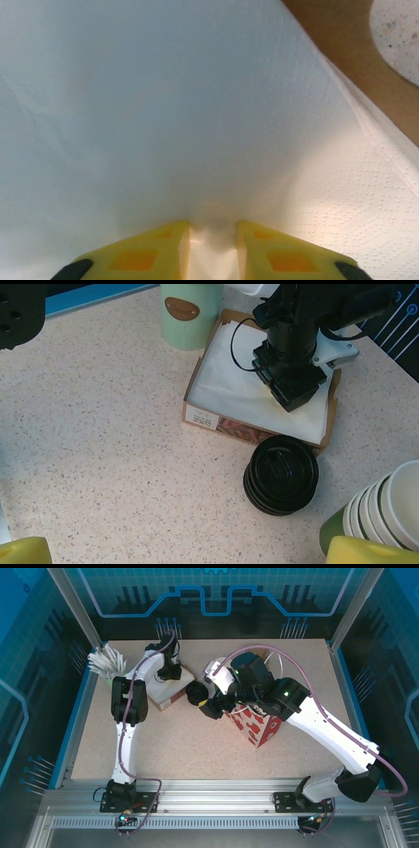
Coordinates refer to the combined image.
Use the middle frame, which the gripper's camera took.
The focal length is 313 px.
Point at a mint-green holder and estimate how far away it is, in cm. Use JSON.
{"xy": [187, 310], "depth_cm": 49.1}
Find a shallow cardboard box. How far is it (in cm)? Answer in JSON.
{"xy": [202, 415], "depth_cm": 45.8}
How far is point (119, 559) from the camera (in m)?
0.39
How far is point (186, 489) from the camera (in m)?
0.44
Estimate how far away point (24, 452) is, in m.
0.46
